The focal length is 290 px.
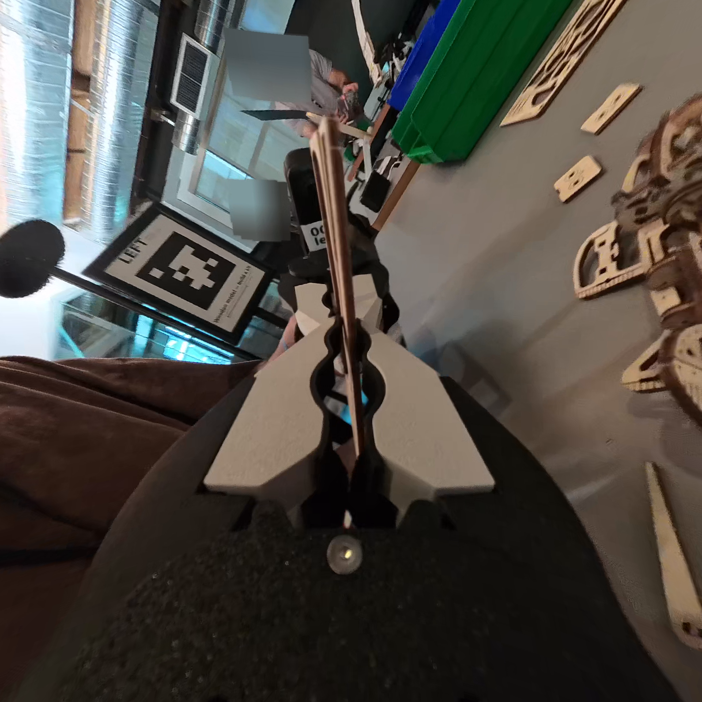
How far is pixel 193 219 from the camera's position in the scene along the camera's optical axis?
493.8 cm

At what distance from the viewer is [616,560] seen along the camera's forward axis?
0.110 m

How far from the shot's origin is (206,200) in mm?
4922

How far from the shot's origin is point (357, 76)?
294.8 centimetres

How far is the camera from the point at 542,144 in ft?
0.904

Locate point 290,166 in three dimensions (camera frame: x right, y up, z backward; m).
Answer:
(-0.045, 0.136, -0.217)

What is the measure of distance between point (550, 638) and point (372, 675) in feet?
0.083

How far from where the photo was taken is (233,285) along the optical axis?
2.324 ft

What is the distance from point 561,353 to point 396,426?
13.9 centimetres

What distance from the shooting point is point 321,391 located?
100 millimetres

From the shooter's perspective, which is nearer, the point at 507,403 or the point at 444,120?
the point at 507,403

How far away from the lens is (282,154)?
4.498 m

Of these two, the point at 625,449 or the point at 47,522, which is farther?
the point at 47,522

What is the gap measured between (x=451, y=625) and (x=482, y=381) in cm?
18.7

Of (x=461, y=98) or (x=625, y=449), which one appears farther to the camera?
(x=461, y=98)

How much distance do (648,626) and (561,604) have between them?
0.324ft

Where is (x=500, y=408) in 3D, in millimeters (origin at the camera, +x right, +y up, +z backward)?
(94, -37, -186)
